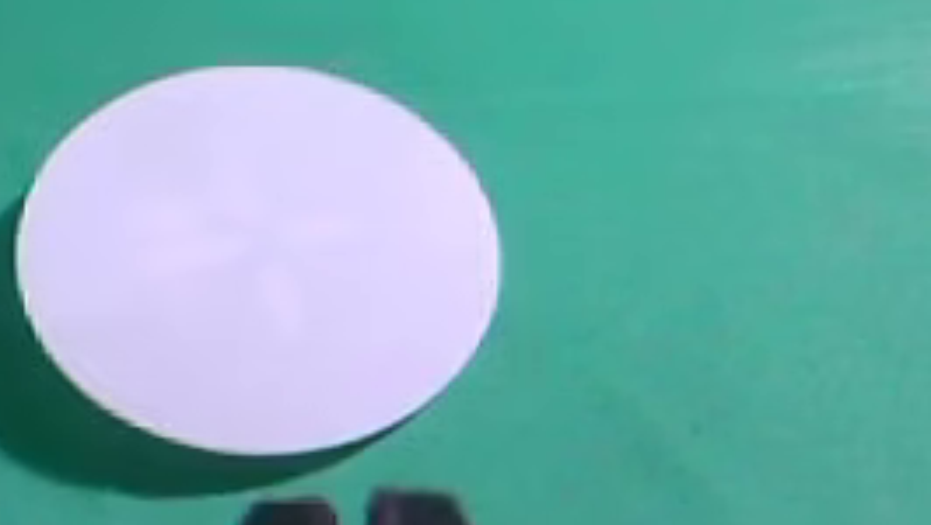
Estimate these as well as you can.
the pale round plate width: 12 centimetres.
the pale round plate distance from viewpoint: 42 centimetres.
